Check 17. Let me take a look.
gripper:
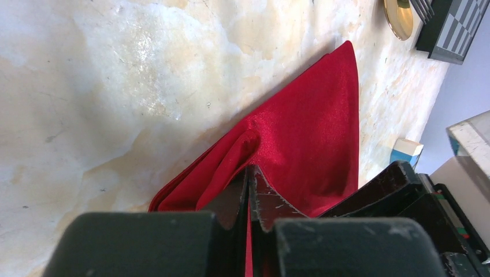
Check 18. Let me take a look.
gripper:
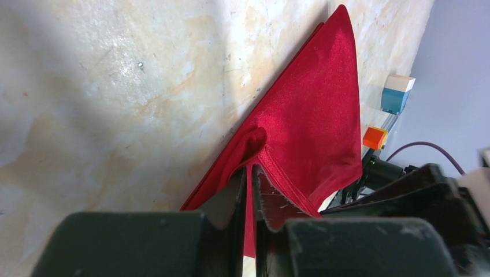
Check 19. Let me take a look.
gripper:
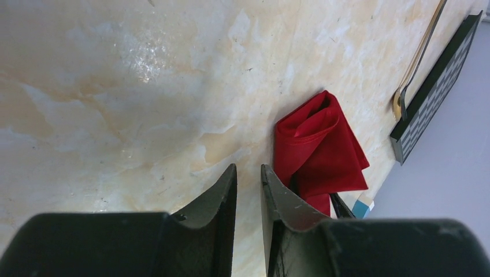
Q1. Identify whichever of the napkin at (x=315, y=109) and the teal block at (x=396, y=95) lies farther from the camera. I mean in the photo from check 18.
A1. teal block

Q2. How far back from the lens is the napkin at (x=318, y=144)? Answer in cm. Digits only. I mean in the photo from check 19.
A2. 22.5

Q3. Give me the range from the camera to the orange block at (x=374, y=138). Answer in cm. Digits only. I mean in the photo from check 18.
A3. 41.9

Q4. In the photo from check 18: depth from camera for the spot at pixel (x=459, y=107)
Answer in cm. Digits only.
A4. 60.9

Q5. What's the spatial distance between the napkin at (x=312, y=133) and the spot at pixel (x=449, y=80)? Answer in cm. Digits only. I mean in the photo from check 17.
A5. 56.7

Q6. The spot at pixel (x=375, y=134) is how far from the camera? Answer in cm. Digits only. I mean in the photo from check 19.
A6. 46.2

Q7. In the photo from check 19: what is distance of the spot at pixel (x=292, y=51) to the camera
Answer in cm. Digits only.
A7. 18.6

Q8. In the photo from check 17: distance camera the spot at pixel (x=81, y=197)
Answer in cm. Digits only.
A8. 9.4

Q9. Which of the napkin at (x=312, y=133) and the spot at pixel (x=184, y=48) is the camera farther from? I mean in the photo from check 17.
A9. napkin at (x=312, y=133)

